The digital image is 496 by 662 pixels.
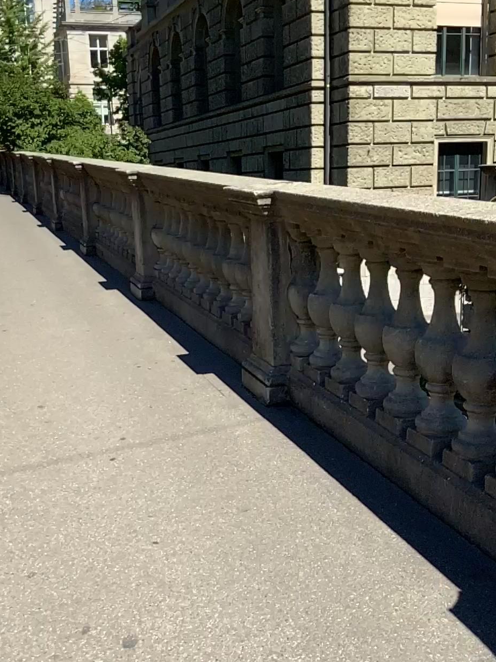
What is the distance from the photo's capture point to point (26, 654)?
7.47ft

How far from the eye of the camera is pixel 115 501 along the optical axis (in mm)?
3253

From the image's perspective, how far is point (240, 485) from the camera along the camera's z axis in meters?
3.34

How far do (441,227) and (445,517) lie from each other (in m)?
0.98

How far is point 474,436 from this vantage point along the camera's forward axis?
2.84 meters

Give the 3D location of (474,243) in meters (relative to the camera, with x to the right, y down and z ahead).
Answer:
(0.65, -0.25, 2.50)

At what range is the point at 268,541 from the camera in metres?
2.85

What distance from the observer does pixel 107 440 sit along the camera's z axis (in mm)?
3930

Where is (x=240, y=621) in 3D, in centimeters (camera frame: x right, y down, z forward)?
(-2, 82, 238)

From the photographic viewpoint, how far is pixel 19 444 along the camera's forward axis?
3908 mm

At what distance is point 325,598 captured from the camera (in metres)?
2.48

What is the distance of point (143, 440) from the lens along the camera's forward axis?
12.8ft

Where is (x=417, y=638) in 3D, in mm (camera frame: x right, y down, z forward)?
(458, 827, 2253)
